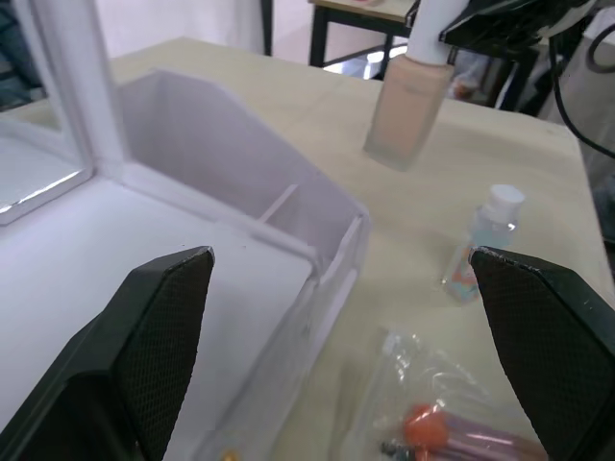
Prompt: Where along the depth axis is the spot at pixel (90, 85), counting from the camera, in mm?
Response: About 169 mm.

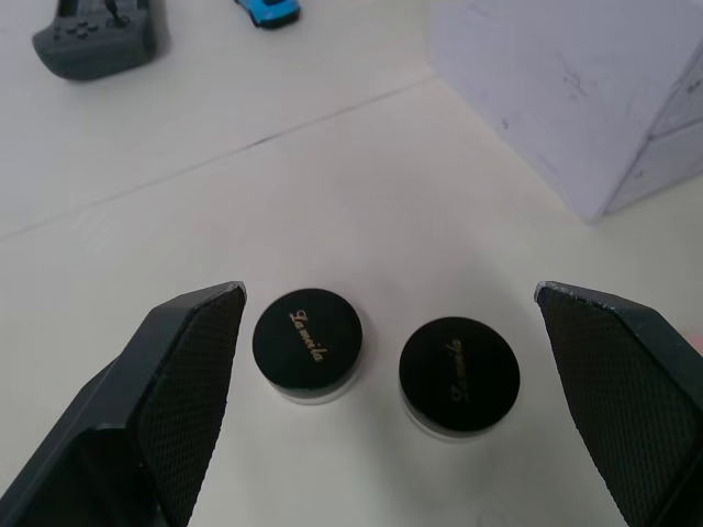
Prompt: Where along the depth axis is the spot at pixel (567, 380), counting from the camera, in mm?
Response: About 88 mm.

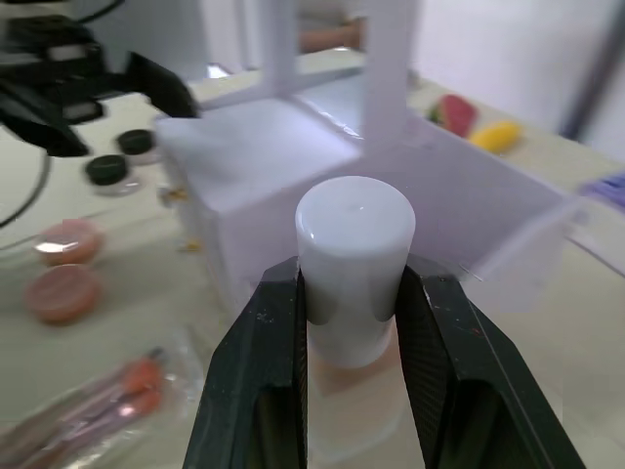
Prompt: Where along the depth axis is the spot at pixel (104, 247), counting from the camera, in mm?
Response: About 388 mm.

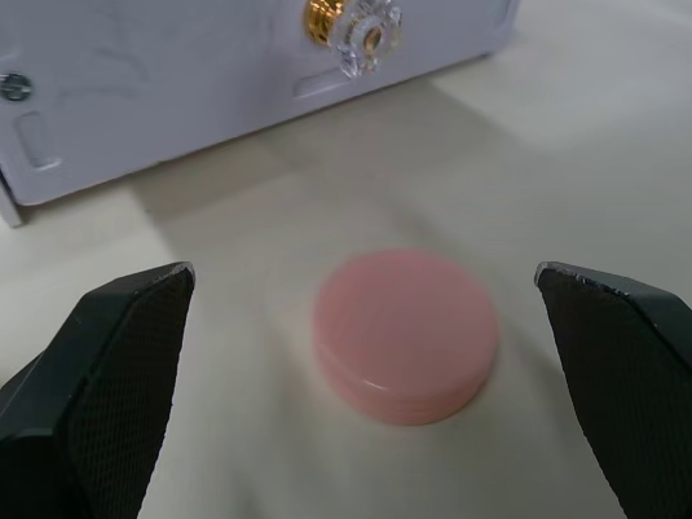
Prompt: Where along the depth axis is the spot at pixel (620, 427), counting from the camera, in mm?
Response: About 77 mm.

